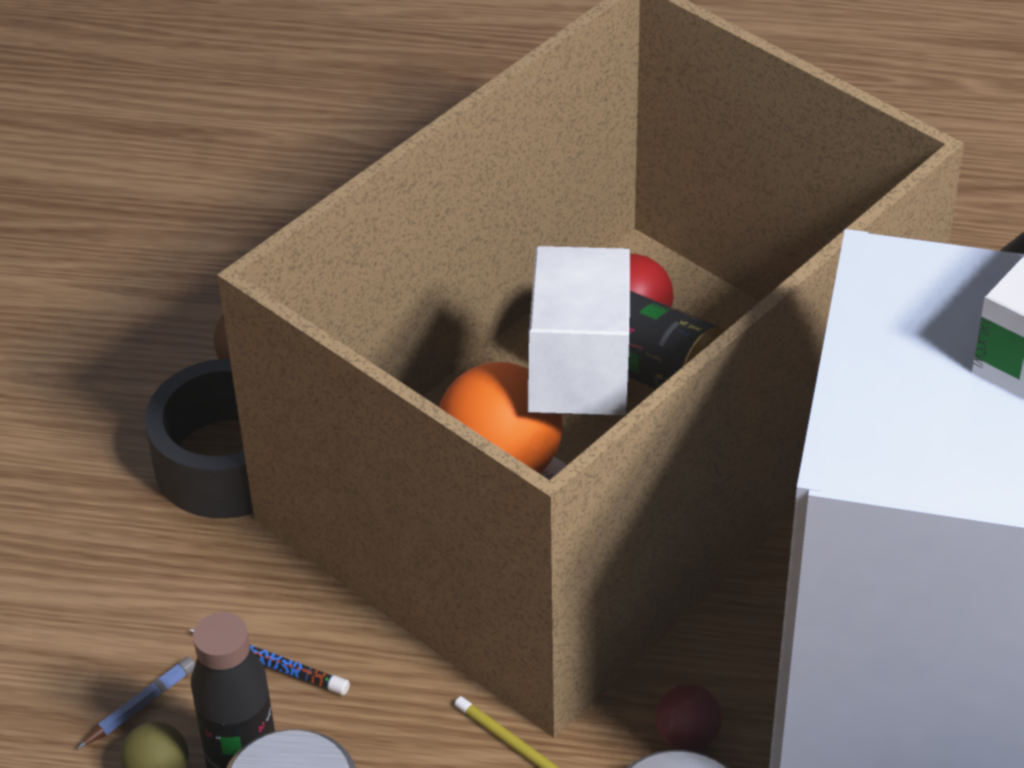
### How far from the camera would you say the pencil at <140, 700> is?
1.45 m

### From the camera, how far is the block at <579, 331>?
1.37 m

### Tell me the distance from the viewpoint to the surface at <578, 29>.
1.55 m

### Estimate how far from the lens the surface at <859, 440> is.
1.18 m

### The bottle at <228, 688>: less than 1 m from camera?
no

### Which is closer: the surface at <251, 507>, the surface at <843, 602>?
the surface at <843, 602>

### What is the distance between the camera and the surface at <289, 346>?
1.38 m

### I'd like the distance from the camera to the surface at <519, 668>.
1.41 m

